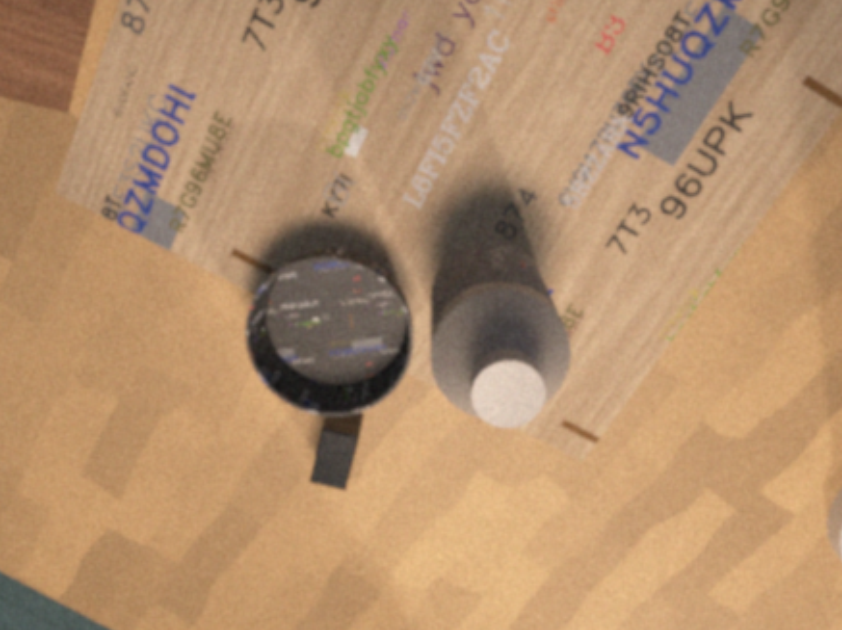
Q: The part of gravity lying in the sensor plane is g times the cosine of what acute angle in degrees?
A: 72°
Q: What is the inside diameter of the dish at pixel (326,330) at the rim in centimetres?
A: 8.7 cm
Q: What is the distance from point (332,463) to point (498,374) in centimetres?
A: 16.8 cm
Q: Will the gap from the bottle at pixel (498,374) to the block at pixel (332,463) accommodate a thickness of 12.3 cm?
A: No
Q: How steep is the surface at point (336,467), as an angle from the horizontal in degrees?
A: 0°
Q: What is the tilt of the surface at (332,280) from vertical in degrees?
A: 90°
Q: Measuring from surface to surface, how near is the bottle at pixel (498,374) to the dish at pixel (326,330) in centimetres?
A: 1.0 cm
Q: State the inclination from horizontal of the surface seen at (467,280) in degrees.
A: 90°
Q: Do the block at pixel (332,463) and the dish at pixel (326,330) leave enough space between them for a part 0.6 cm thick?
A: Yes
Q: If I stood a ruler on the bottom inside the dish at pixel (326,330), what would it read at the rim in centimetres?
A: 3.3 cm
